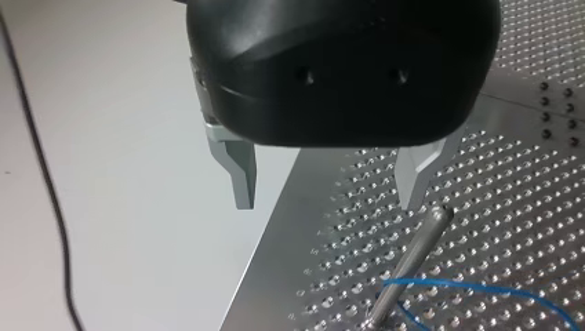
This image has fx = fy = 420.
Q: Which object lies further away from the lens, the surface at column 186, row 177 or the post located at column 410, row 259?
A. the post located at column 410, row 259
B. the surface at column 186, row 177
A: B
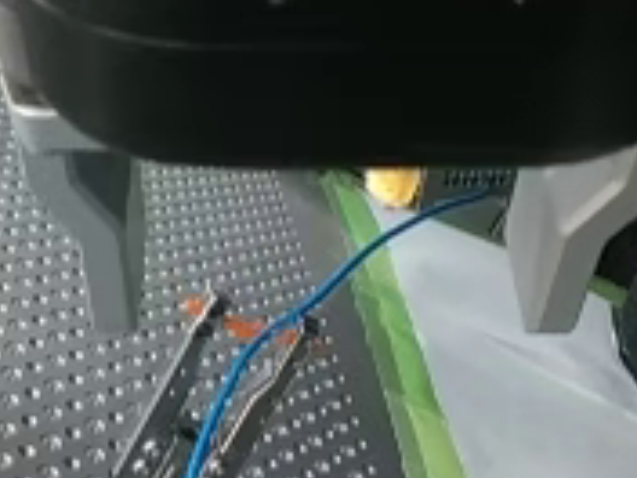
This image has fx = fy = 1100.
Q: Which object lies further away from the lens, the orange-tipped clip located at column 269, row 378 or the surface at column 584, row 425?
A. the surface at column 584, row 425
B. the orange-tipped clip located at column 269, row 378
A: A
